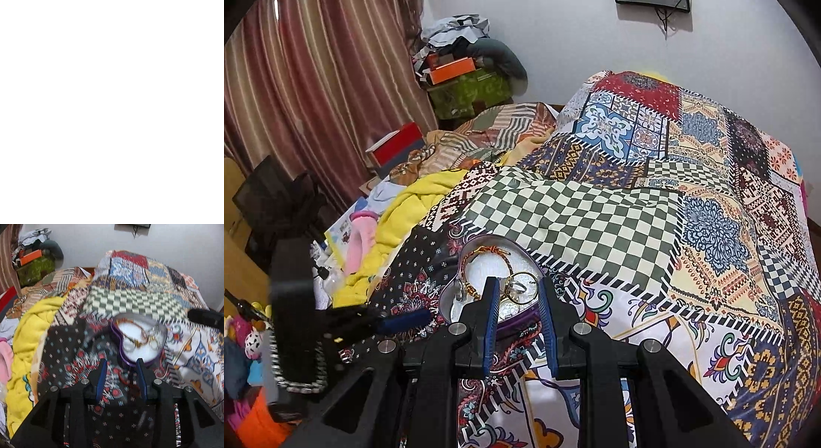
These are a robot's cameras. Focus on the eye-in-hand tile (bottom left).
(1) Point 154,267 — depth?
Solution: approximately 21 in
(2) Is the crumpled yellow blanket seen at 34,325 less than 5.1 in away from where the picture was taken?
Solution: no
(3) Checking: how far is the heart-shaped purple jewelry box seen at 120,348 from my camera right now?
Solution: approximately 6 in
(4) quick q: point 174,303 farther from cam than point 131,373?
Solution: yes
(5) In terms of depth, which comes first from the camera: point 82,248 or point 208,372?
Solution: point 208,372
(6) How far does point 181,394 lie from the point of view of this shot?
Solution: approximately 2 in
